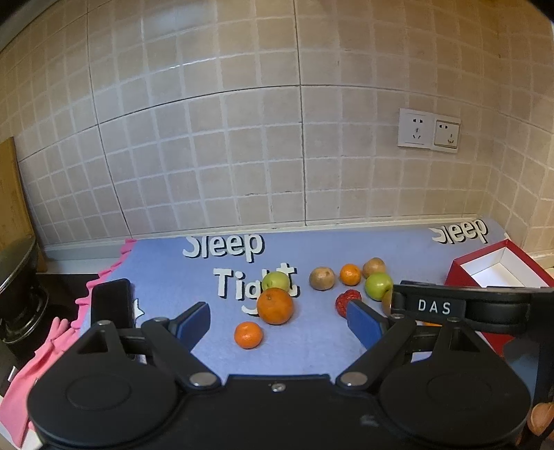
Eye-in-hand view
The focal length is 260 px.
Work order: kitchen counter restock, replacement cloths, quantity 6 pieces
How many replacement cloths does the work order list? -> 6 pieces
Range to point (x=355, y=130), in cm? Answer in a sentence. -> Relative to the camera, point (x=355, y=130) sits at a depth of 47.0 cm.
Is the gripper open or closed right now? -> The gripper is open, with its two black arms spread apart.
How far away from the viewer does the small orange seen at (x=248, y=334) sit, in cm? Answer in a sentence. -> Along the camera's viewing axis, the small orange seen at (x=248, y=334) is 34.9 cm out.
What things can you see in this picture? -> There are various fruits on a blue cloth with lettering, a black phone-like object, a red and white box, wall sockets, a tiled wall and black robot parts.
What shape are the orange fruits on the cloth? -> Round, like balls
